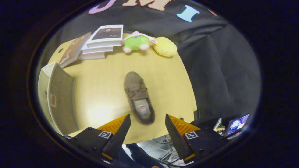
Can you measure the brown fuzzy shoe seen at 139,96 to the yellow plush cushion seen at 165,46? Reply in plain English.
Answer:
From the brown fuzzy shoe seen at 139,96 to the yellow plush cushion seen at 165,46 it is 38.6 cm.
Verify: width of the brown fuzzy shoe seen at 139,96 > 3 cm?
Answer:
Yes
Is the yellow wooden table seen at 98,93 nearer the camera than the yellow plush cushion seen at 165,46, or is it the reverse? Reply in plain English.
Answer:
In this photo, of the yellow wooden table seen at 98,93 and the yellow plush cushion seen at 165,46, the one closer to the camera is the yellow wooden table.
